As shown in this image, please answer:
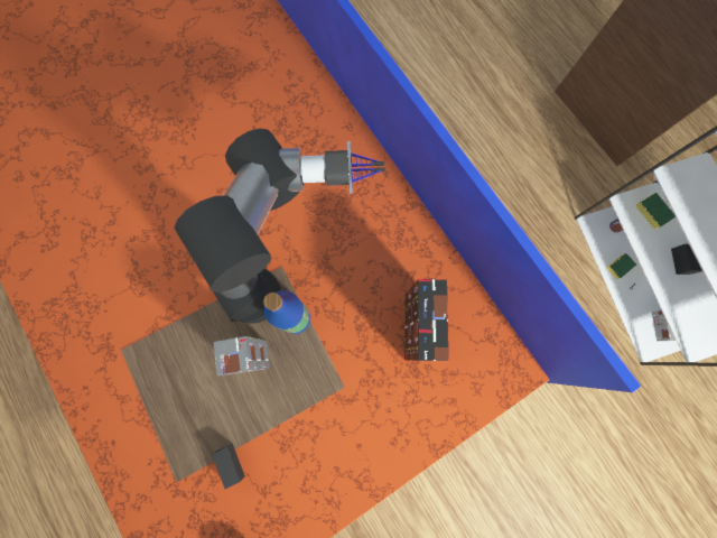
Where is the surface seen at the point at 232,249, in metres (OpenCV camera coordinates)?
(-0.187, -0.029, 0.616)

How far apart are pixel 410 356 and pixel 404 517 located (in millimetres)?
968

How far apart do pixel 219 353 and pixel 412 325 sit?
0.40 meters

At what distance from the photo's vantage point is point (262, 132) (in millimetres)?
774

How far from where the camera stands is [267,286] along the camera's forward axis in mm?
886

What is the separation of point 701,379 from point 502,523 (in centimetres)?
99.0

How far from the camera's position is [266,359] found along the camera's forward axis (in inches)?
37.80

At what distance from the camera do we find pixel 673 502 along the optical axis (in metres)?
1.56

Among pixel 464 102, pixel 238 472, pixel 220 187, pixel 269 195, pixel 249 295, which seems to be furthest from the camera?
pixel 464 102

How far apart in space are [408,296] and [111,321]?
2.370 ft

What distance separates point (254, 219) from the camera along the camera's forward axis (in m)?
0.69

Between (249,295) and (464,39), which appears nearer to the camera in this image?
(249,295)

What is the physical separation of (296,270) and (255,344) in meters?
0.23

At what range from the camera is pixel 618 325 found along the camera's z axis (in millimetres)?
1703

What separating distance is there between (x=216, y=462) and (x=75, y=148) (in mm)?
890

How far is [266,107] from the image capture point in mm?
1142

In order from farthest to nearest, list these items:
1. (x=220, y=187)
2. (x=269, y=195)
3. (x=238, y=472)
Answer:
1. (x=220, y=187)
2. (x=238, y=472)
3. (x=269, y=195)

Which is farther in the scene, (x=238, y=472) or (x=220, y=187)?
(x=220, y=187)

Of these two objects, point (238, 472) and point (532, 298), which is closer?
point (532, 298)

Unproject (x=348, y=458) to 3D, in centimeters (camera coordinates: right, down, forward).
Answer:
(-2.2, 43.6, 95.1)

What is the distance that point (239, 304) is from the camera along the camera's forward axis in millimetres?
837

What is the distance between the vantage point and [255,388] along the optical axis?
0.98m

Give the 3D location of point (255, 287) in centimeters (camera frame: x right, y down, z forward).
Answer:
(-21.2, 3.8, 85.5)
